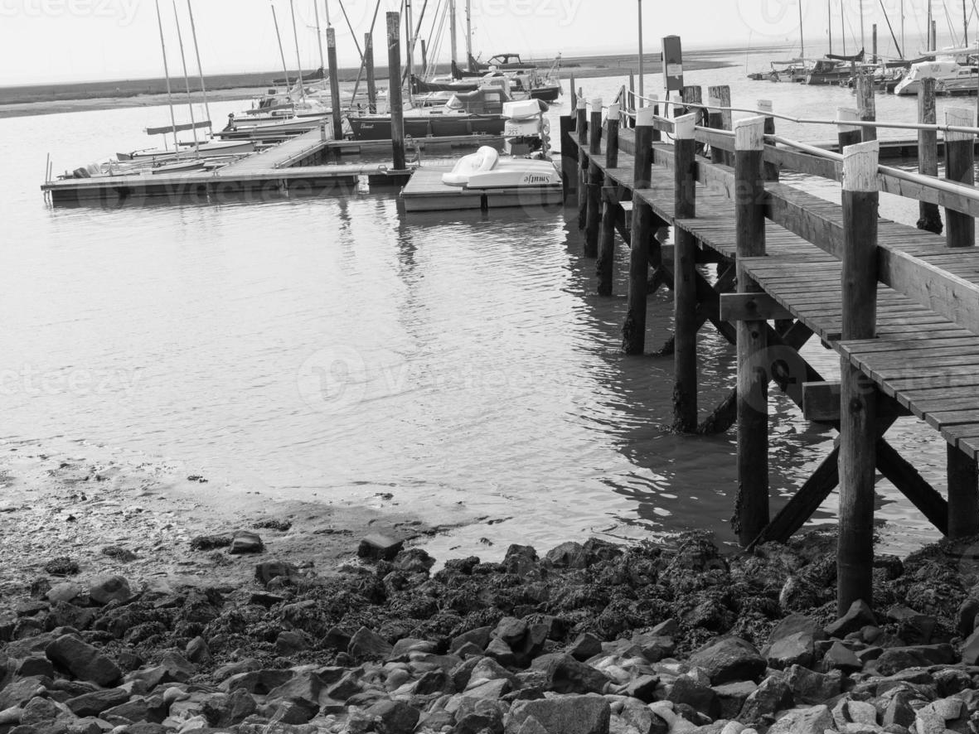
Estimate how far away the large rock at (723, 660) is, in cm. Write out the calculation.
Endpoints: (689, 664), (762, 655)
True size ≈ 32.7 cm
Size in pixels = √((762 - 689)² + (664 - 655)²) = 74 px
Focal length ≈ 1220 px
Distance from the camera = focal length · true size / size in pixels = 1220 · 32.7 / 74 = 539.1 cm
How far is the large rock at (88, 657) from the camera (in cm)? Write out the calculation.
Endpoints: (49, 642), (119, 683)
True size ≈ 40.4 cm
Size in pixels = √((119 - 49)² + (683 - 642)²) = 81 px
Distance from the camera = focal length · true size / size in pixels = 1220 · 40.4 / 81 = 608.5 cm
